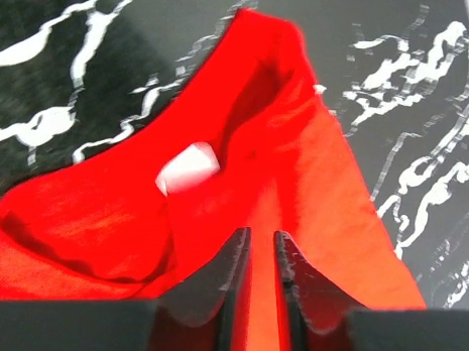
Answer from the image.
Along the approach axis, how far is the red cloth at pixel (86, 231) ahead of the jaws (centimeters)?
1.7 centimeters
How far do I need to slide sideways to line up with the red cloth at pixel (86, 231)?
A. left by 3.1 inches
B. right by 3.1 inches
A.
